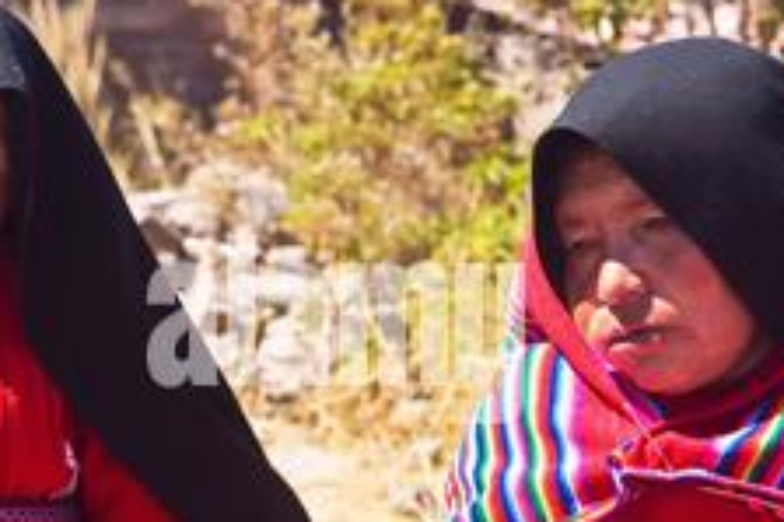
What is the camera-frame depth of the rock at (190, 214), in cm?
844.9
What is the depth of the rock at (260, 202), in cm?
839.8
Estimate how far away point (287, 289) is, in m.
7.514
